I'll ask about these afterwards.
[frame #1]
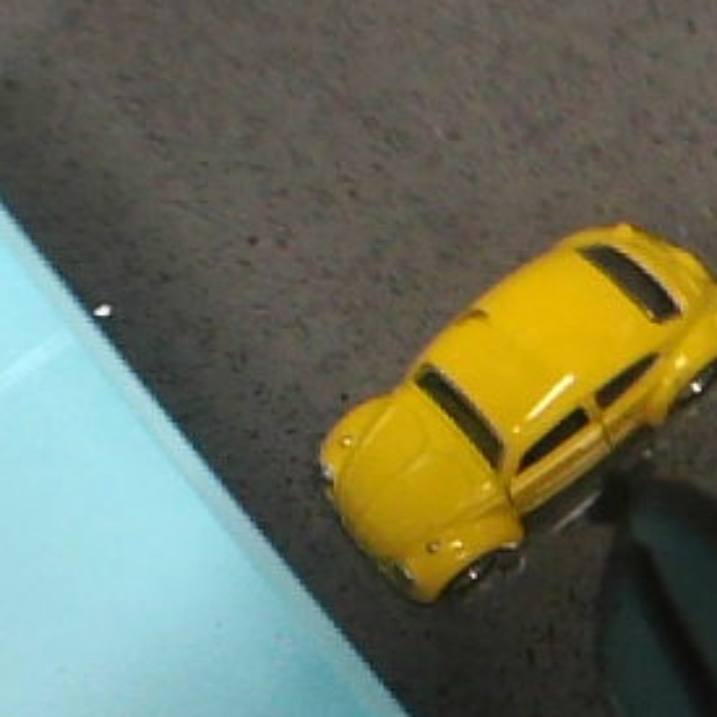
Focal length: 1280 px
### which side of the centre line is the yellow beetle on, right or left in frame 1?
Right

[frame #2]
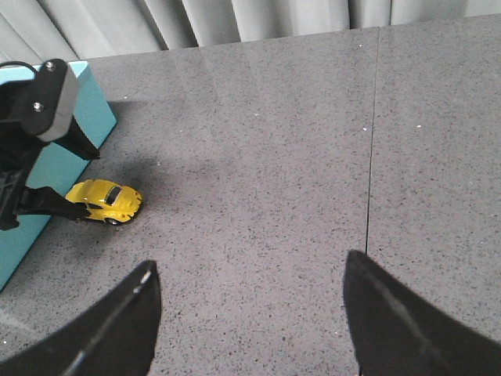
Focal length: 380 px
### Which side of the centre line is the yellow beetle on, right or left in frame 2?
Left

